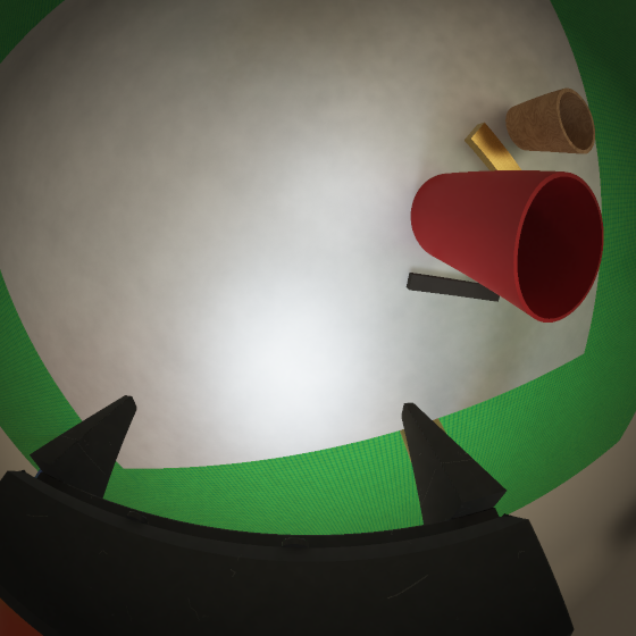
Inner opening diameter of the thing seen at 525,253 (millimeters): 94
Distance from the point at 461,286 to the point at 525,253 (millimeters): 97
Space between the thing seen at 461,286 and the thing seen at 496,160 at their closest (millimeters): 118
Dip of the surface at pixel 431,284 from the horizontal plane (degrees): 1
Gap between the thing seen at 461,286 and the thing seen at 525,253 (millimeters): 20
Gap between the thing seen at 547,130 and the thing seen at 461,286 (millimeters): 182
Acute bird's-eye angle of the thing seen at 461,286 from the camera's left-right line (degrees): 6
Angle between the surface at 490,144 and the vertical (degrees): 90
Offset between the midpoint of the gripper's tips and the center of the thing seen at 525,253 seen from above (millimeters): 190
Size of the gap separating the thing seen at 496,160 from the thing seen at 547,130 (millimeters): 27
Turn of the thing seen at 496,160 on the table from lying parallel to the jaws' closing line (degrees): 38
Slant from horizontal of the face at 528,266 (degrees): 90
